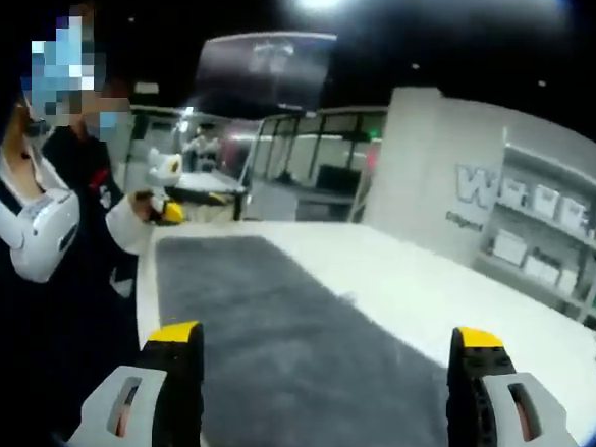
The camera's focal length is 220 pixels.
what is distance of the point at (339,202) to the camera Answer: 283 cm
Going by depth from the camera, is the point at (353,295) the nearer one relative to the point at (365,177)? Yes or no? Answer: yes
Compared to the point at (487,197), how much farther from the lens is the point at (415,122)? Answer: 53 cm
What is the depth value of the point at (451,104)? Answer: 199 cm
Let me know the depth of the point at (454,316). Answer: 39 cm
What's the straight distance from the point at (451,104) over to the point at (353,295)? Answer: 299 cm
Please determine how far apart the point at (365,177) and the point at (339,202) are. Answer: 54 cm
